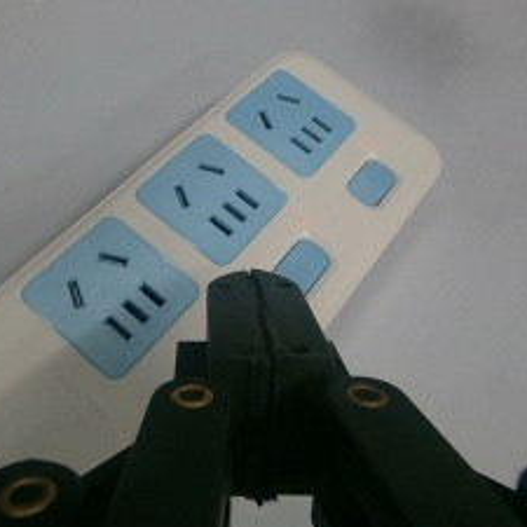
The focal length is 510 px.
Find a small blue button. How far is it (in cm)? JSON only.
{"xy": [303, 265], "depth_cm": 14.6}
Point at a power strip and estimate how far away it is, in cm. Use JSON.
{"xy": [282, 190], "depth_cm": 15.4}
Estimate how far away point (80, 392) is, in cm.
12.1
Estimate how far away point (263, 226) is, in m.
0.148
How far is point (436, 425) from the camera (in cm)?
16.4
